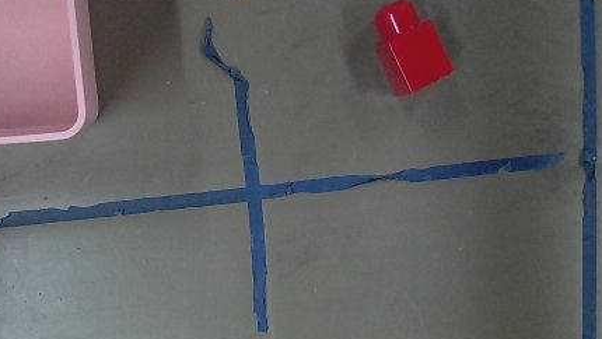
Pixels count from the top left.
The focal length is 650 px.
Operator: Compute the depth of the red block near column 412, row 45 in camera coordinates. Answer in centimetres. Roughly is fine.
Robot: roughly 41cm
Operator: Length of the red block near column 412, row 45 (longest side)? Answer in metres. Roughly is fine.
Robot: roughly 0.06m
